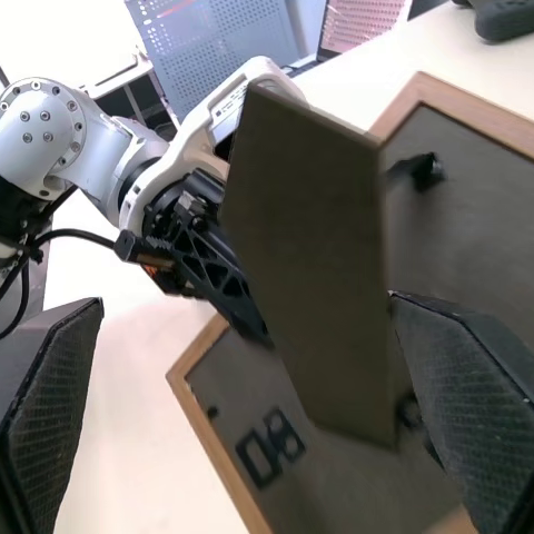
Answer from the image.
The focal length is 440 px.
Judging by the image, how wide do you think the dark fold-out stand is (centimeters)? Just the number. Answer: 3.7
